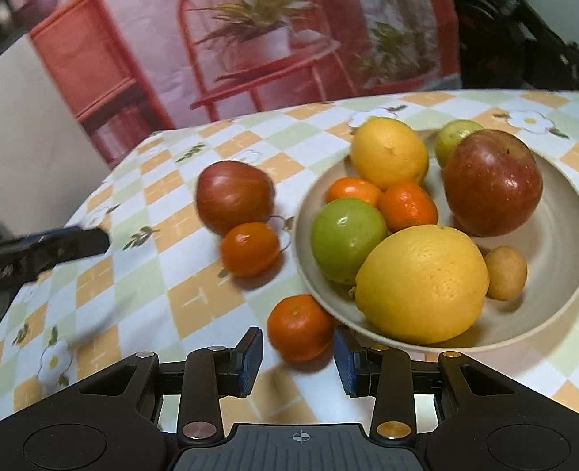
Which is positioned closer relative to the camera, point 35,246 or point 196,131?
point 35,246

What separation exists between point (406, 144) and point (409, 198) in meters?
0.04

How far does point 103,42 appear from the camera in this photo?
60.3cm

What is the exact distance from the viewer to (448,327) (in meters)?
0.12

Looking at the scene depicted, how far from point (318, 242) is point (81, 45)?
0.81 meters

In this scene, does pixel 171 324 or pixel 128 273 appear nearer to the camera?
pixel 171 324

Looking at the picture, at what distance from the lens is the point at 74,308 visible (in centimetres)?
28.5

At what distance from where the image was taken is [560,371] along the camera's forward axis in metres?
0.11

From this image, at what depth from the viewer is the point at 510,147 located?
152 mm

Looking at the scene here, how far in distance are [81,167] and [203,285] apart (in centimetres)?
107.5

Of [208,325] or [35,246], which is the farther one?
[208,325]

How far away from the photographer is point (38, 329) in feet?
0.94

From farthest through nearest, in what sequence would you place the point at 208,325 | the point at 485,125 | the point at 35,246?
1. the point at 485,125
2. the point at 208,325
3. the point at 35,246

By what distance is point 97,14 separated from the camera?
55.6cm

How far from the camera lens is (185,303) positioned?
0.783 ft

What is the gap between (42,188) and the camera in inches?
38.28

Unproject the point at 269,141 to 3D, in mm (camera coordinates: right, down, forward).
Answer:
(-25, -114, 390)

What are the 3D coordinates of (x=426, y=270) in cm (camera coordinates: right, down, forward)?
(5.6, 1.4, 12.6)

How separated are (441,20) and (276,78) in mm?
648

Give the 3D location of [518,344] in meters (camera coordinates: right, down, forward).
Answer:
(0.119, 0.055, 0.134)

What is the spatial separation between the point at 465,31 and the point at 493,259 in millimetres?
1265

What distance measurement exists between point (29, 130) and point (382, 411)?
1.29m

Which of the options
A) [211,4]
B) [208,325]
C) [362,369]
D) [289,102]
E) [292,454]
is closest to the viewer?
[292,454]
